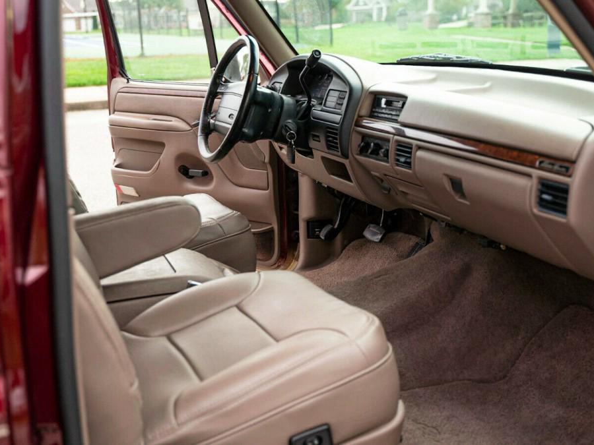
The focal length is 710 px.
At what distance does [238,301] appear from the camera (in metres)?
1.77

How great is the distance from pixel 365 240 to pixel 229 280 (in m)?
1.41

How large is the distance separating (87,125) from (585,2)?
7.42m

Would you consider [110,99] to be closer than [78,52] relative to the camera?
Yes

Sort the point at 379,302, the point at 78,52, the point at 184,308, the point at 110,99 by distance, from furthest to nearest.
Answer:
the point at 78,52, the point at 110,99, the point at 379,302, the point at 184,308

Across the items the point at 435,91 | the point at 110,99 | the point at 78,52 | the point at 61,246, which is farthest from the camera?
the point at 78,52

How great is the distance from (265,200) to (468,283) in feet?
3.39

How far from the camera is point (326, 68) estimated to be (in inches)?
103

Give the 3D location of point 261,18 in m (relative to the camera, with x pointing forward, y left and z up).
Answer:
(2.99, 0.15, 0.86)

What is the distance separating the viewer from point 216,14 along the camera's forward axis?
3146 millimetres

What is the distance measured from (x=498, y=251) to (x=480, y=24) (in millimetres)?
822

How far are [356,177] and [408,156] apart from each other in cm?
41

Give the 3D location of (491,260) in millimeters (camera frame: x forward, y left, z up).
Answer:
(2582, -716, -141)

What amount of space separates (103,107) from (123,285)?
7508mm

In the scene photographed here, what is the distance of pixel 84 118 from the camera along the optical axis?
8.54 metres

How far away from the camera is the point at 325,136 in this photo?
263 centimetres

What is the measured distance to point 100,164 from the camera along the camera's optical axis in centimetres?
640

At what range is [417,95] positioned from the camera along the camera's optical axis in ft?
7.32

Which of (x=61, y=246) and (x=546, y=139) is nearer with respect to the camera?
(x=61, y=246)

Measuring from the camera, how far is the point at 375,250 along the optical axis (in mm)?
3091

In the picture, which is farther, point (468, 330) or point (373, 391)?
point (468, 330)

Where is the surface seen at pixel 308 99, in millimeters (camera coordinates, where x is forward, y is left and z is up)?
(2690, -44, 469)

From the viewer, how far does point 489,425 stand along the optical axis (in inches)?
80.9
